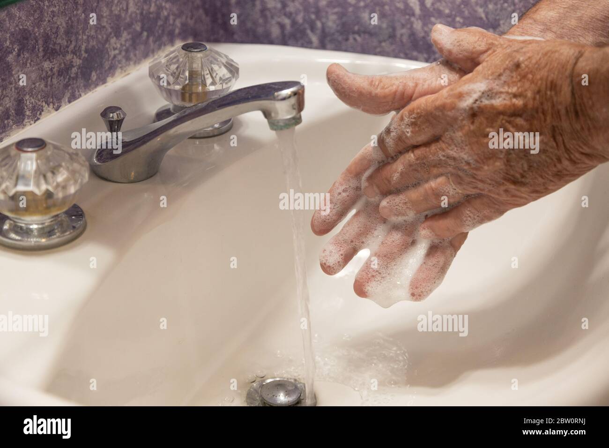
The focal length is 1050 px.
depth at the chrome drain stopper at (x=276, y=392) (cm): 68.2
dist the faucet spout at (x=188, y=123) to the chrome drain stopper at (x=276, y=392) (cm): 18.8
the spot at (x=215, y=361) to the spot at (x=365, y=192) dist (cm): 15.2
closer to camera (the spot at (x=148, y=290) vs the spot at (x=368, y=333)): spot at (x=148, y=290)
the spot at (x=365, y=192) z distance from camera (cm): 68.0
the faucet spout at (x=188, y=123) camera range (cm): 61.6
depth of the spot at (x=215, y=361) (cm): 70.3
